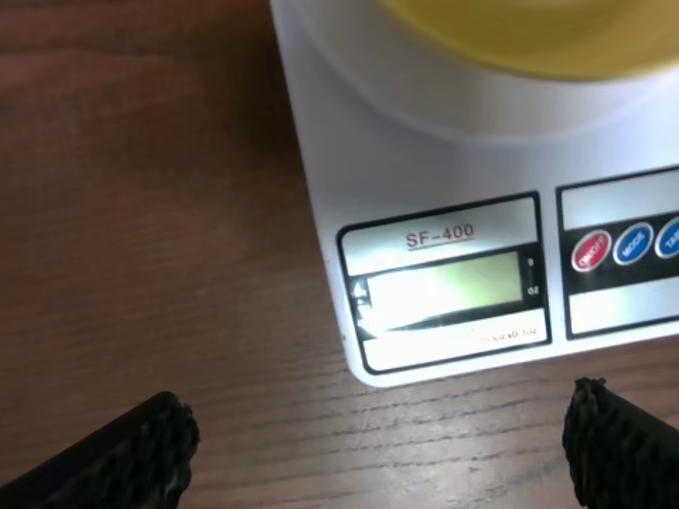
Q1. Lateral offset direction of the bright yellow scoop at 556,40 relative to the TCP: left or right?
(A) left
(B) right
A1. (B) right

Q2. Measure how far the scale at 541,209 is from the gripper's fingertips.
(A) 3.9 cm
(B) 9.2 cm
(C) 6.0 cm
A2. (B) 9.2 cm

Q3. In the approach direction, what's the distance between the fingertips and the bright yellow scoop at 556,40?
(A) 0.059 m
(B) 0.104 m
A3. (A) 0.059 m

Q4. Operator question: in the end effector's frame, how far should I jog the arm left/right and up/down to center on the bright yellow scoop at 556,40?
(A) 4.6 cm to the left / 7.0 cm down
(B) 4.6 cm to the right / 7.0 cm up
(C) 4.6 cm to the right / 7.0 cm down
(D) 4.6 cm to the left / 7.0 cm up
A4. (B) 4.6 cm to the right / 7.0 cm up

